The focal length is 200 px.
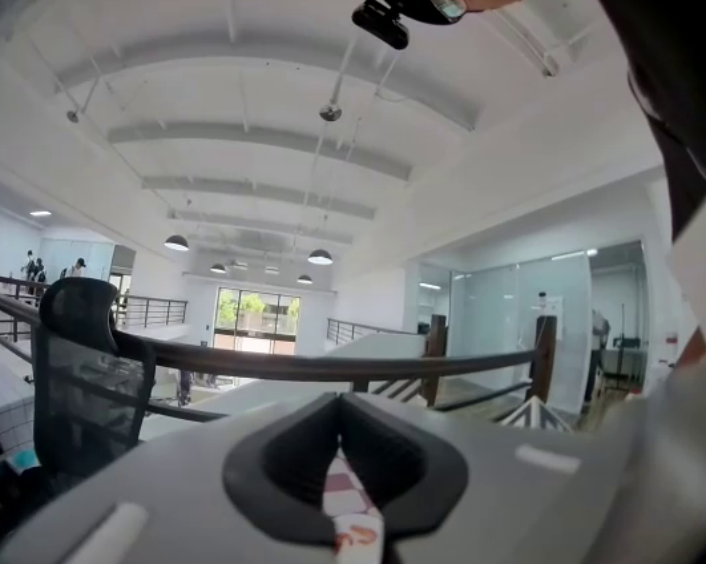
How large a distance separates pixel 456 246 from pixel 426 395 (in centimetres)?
204.8

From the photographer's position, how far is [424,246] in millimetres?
3007

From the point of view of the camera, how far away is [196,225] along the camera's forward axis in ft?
15.709

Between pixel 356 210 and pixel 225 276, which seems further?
pixel 225 276

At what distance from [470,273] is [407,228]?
1.869 meters

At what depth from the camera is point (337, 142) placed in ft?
9.115

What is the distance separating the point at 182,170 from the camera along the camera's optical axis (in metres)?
3.031

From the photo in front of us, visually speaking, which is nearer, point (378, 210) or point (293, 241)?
point (378, 210)

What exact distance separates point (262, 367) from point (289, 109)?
3.097 metres

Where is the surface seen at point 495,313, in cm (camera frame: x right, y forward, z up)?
(274.5, 346.3, -56.7)

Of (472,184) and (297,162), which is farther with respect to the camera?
(297,162)

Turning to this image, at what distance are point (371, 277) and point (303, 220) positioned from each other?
226.4cm

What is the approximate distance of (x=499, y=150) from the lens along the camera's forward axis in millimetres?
1789

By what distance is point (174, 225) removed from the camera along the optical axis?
14.381 feet

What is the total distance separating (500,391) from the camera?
959mm

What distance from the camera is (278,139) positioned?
2.601 meters

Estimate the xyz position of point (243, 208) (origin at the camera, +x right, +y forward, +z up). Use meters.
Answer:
(-2.632, 4.379, 1.850)

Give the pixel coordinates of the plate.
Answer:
[358, 538]
